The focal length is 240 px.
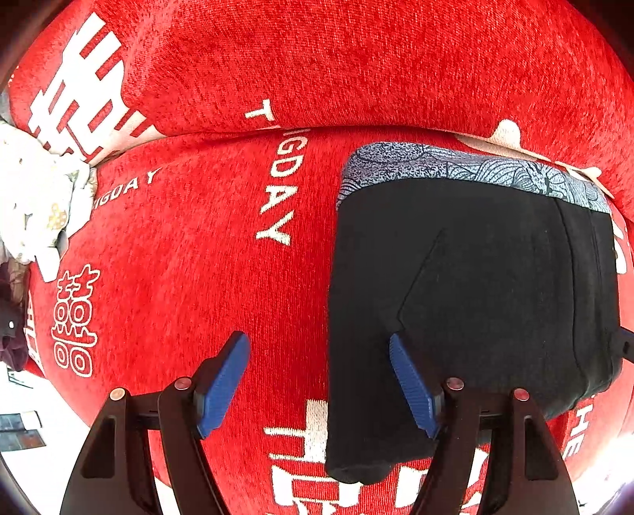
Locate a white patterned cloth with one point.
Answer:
(35, 198)

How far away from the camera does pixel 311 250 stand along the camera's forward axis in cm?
19.9

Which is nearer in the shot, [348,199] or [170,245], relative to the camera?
[348,199]

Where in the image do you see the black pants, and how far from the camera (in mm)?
[476, 301], 109 mm

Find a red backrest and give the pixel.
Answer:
(336, 59)

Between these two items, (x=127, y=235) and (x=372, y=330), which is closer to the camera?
(x=372, y=330)

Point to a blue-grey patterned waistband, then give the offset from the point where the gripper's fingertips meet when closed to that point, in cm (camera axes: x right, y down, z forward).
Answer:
[467,166], offset (9.4, -9.8, -0.7)

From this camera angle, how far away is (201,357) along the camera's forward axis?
0.615 feet

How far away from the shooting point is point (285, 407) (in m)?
0.16

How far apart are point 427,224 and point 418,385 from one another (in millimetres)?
87

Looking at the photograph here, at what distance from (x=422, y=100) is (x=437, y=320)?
0.19m

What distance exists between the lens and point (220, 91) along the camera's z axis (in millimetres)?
189

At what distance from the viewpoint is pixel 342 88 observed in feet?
0.56

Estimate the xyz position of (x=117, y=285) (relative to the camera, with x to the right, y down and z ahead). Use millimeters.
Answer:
(-257, 24, 232)

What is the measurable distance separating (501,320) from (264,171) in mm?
242

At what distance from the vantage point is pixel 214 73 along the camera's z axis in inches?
6.65

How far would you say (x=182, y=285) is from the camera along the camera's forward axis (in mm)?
215

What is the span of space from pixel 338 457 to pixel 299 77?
280mm

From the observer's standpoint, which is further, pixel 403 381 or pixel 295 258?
pixel 295 258

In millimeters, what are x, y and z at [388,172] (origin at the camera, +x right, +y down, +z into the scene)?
(43, -59, 138)

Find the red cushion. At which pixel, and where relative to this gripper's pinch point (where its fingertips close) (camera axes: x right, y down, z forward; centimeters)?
[198,246], offset (-12.1, -5.6, 9.3)

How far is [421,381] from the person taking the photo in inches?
2.97
